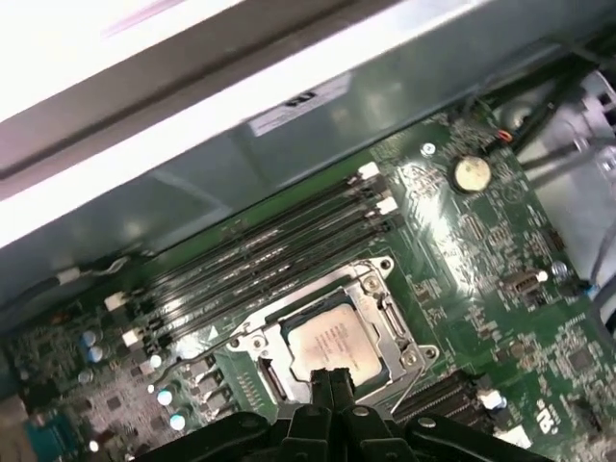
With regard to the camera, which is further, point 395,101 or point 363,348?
point 363,348

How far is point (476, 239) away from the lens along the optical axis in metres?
0.216

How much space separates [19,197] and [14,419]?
180 millimetres

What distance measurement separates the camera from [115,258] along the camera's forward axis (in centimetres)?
18.7

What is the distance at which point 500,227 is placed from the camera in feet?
0.709

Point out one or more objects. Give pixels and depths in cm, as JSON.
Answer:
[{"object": "cpu", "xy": [336, 346], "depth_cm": 20.4}]

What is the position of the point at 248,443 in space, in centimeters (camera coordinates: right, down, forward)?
(-1.5, 5.5, 10.1)

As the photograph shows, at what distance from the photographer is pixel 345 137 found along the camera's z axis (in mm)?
174

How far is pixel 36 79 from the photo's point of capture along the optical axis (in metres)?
0.230

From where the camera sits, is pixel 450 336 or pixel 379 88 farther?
pixel 450 336

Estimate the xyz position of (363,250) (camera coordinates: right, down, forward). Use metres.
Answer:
(0.032, 0.009, 0.214)

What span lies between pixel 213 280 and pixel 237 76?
16.0 centimetres

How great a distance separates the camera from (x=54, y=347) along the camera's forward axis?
8.25 inches

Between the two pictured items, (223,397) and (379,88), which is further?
(223,397)

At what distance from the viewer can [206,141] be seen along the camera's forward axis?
6.5cm

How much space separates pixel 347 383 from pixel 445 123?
0.509 ft

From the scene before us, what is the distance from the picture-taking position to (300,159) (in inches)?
6.79

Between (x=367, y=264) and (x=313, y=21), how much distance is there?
0.157 metres
